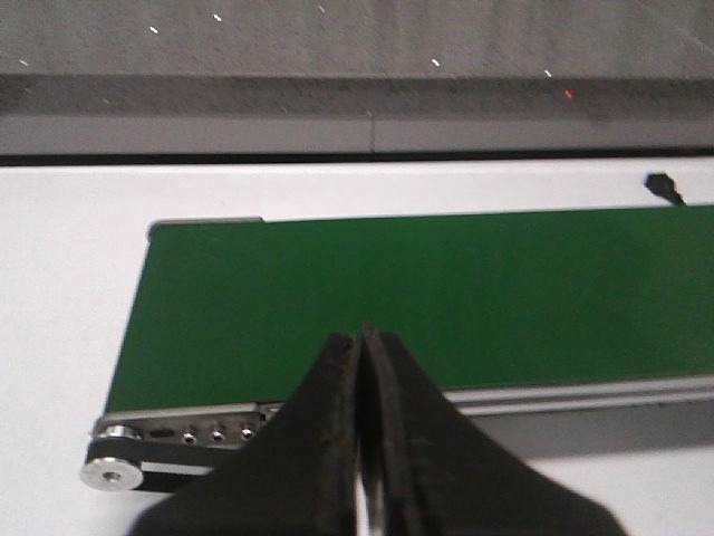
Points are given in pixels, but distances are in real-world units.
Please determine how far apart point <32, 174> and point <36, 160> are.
24 millimetres

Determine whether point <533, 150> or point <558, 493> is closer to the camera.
Point <558, 493>

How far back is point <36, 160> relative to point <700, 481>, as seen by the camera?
226 millimetres

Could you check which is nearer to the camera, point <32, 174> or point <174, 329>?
Point <174, 329>

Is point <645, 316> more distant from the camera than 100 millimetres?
Yes

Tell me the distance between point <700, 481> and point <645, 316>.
106 millimetres

